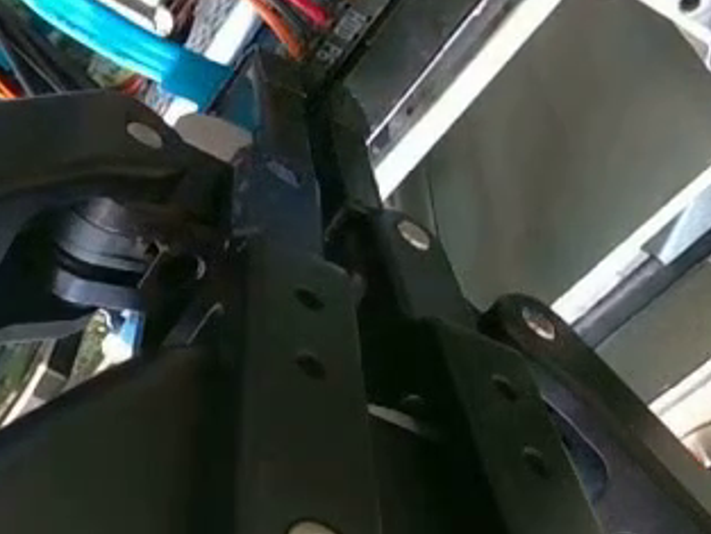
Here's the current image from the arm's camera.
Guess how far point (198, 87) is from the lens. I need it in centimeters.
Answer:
approximately 15.7 cm
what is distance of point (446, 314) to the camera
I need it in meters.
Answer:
approximately 0.120 m
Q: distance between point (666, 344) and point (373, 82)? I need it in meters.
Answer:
approximately 0.071 m
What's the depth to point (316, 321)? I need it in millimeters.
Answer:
approximately 93 mm
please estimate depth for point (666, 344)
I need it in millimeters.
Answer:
approximately 174 mm
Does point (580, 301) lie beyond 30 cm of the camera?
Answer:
no
